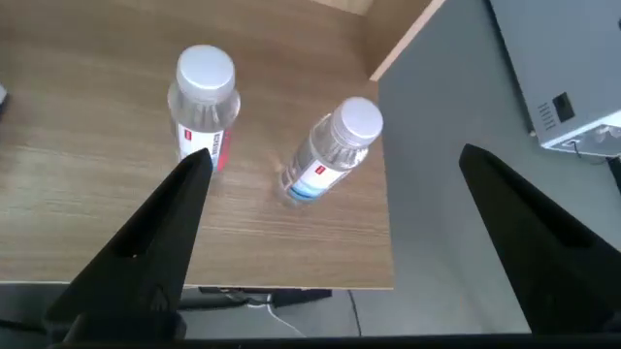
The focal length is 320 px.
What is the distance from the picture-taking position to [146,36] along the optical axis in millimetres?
433

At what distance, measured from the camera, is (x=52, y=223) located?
32.7cm

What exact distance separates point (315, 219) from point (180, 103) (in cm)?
25.1

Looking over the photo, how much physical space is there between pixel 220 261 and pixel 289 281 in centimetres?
9.1

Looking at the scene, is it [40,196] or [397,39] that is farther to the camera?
[397,39]

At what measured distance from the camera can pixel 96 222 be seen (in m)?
0.341

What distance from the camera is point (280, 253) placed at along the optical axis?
40.9 cm

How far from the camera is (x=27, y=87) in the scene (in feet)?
1.190

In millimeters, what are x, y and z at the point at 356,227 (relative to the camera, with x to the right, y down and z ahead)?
(69, 79, 456)

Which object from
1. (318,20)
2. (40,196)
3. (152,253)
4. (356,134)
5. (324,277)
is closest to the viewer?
(152,253)

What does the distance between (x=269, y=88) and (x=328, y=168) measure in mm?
236

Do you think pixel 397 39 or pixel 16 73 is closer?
pixel 16 73

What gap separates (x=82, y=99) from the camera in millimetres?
379

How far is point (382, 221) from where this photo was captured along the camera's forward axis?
18.66 inches

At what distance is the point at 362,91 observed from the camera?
0.536 metres

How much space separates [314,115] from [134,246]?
427 mm

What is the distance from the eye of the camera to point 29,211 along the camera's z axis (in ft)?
1.060

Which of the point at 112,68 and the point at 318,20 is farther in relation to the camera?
the point at 318,20

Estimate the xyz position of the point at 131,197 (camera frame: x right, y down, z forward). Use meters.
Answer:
(-0.204, 0.029, 0.362)

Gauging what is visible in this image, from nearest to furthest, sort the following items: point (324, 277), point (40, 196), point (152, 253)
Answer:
point (152, 253)
point (40, 196)
point (324, 277)

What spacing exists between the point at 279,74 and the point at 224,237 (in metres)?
0.263

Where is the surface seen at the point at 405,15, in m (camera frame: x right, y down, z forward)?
(0.140, -0.227, 0.456)

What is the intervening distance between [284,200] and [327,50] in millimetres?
287
